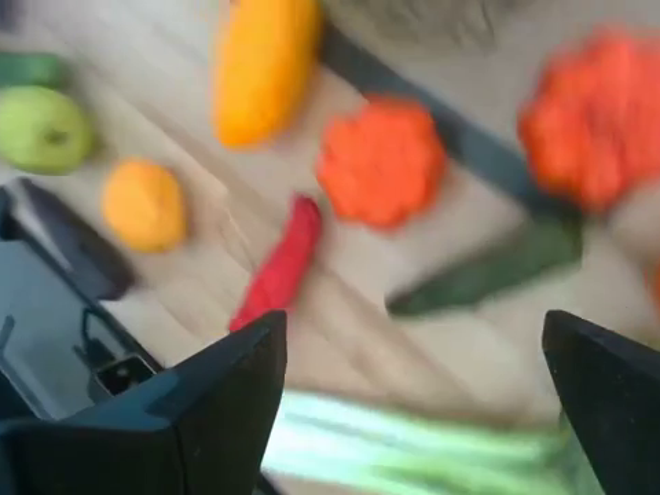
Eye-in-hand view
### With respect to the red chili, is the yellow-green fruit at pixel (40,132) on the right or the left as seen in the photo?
left

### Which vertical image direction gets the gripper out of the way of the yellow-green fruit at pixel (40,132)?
down

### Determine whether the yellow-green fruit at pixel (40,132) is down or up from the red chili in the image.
up

